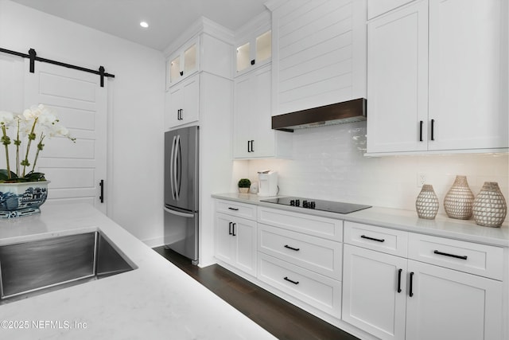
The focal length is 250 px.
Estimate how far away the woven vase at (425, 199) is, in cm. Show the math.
Opposite edges: (427, 184), (427, 219)
Actual size ≈ 24.4 cm
Size in pixels = 219 - 184 = 35 px
Distance = focal length * actual size / size in pixels = 250 * 24.4 / 35 = 174.3 cm
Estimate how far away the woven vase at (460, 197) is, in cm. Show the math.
Opposite edges: (458, 175), (459, 219)
Actual size ≈ 30.7 cm
Size in pixels = sqrt((459 - 458)^2 + (219 - 175)^2) = 44 px
Distance = focal length * actual size / size in pixels = 250 * 30.7 / 44 = 174.4 cm
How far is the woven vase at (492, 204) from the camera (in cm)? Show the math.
Opposite edges: (489, 181), (489, 227)
Actual size ≈ 27.5 cm
Size in pixels = 227 - 181 = 46 px
Distance = focal length * actual size / size in pixels = 250 * 27.5 / 46 = 149.5 cm
